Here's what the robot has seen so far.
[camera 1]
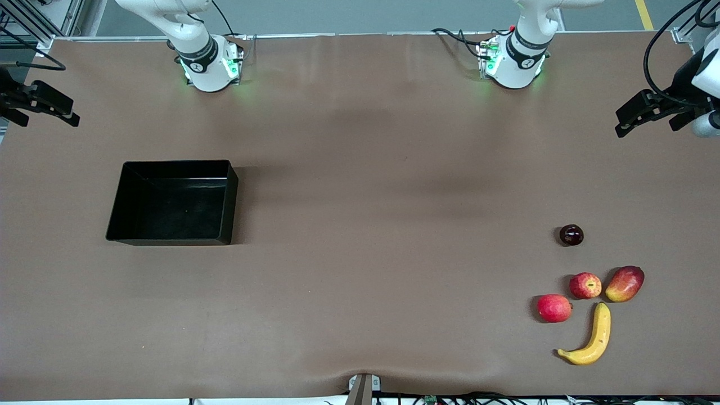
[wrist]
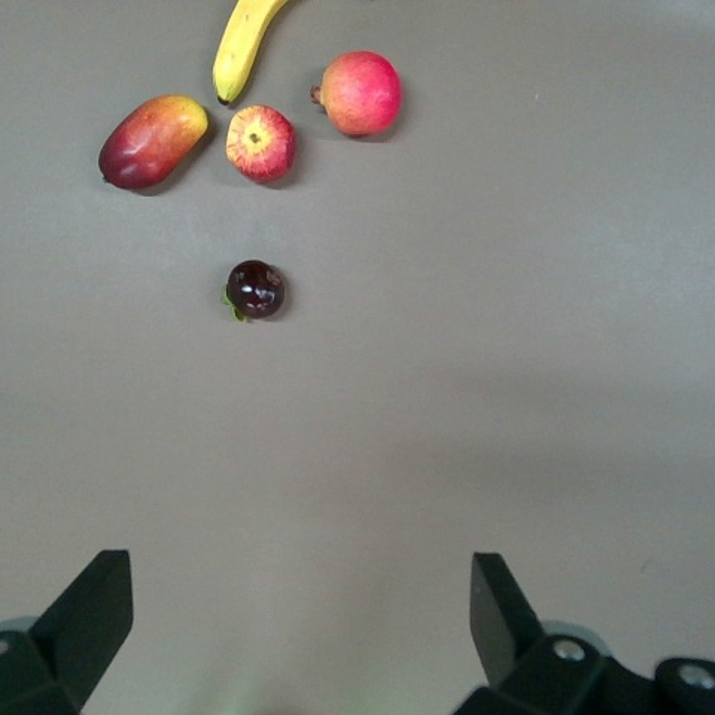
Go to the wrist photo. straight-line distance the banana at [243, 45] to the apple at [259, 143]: 11 cm
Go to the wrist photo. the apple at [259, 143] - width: 7 cm
